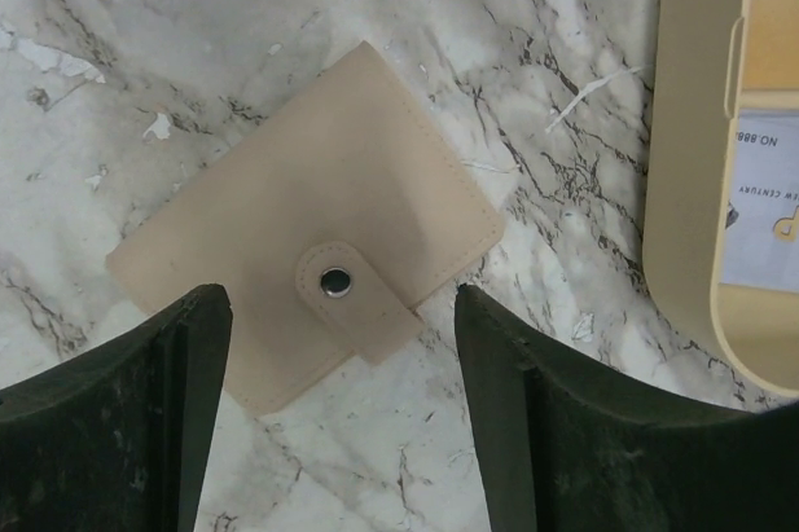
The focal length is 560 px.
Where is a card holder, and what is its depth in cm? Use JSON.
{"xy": [342, 192], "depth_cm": 17.3}
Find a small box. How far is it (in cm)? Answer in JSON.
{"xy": [781, 34], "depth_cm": 17.4}
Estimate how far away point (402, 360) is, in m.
0.200
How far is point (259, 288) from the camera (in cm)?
17.4
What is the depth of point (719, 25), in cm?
14.5
